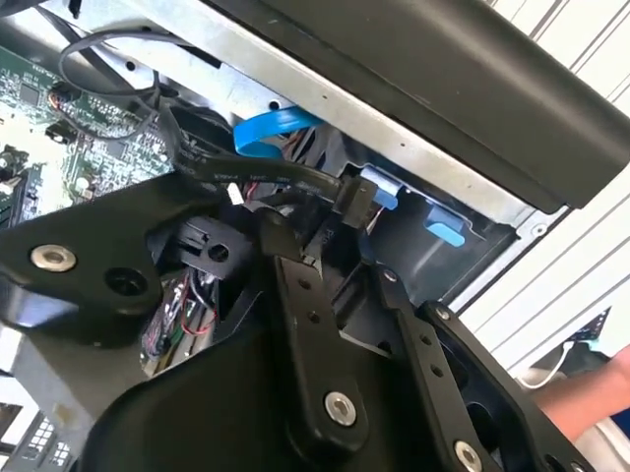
[INFO] point column 68, row 15 vs point column 94, row 93 farther: point column 94, row 93
[INFO] lens-to-point column 572, row 324 distance (cm): 40.6
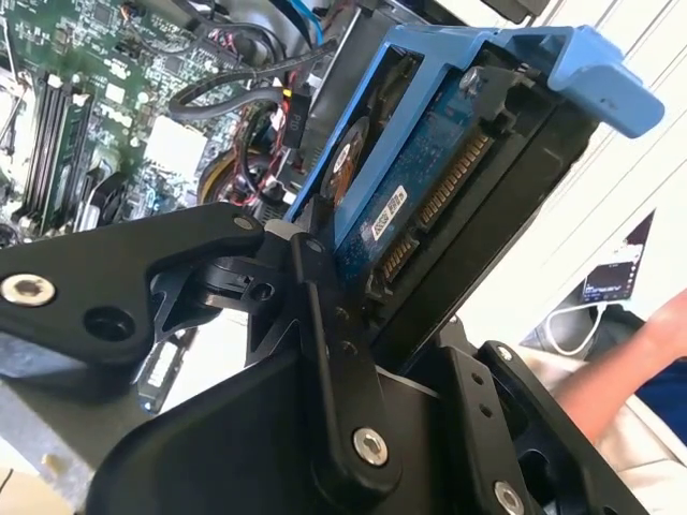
[INFO] point column 661, row 275 vs point column 107, row 322 farther: point column 661, row 275
[INFO] lens-to-point column 424, row 435 distance (cm): 8.5
